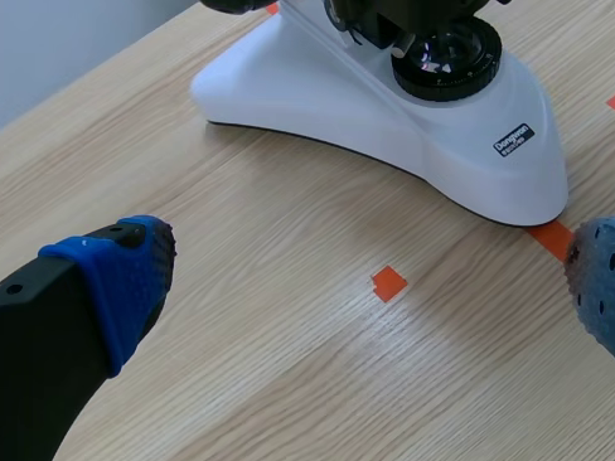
| camera depth of the point at [358, 262] | 33 cm |
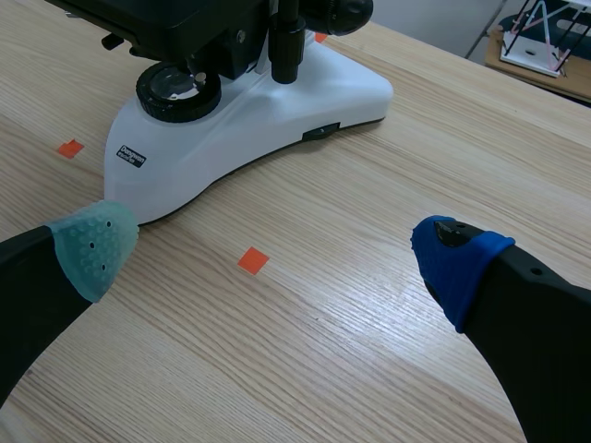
| camera depth of the point at [288, 129] | 33 cm |
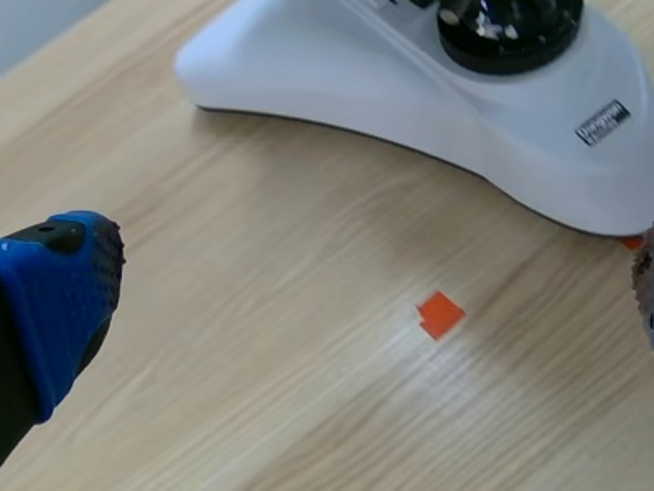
| camera depth of the point at [144, 251] | 39 cm |
